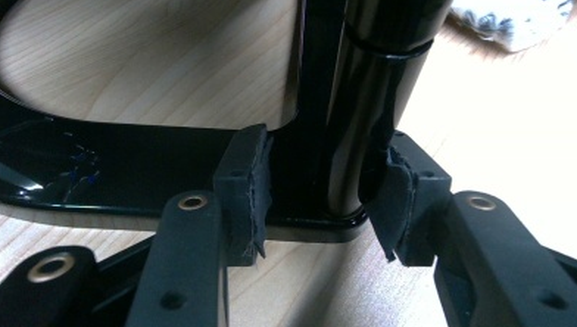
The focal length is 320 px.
Input: The point at (517, 171) — depth in cm? Answer in a sentence.
Output: The point at (517, 171) is at a depth of 12.9 centimetres.
Input: Find the depth of the point at (262, 314). Measure in cm. Answer in a sentence.
Output: The point at (262, 314) appears at a camera distance of 10.1 centimetres.
Input: Now determine: the point at (246, 114) or the point at (159, 202), which is farther from the camera? Answer in a sentence.
Output: Seen from the camera, of the point at (246, 114) and the point at (159, 202) the further one is the point at (246, 114).
Input: what depth is the point at (245, 211) at
Measure in cm. Answer in a sentence.
Output: Relative to the camera, the point at (245, 211) sits at a depth of 7.7 centimetres.
Input: Tell me the distance between the camera and the point at (62, 120). Measure in cm. Answer in a sentence.
Output: The image puts the point at (62, 120) at a depth of 12.3 centimetres.
Input: Please report the distance between the lens and the point at (461, 167). Measure in cm. Answer in a sentence.
Output: Measured from the camera, the point at (461, 167) is 13.0 centimetres away.
Input: How long would a straight line from the point at (517, 171) to the point at (245, 211) be in cm? Reply in plain English.
Output: Straight-line distance, the point at (517, 171) to the point at (245, 211): 11.7 centimetres.
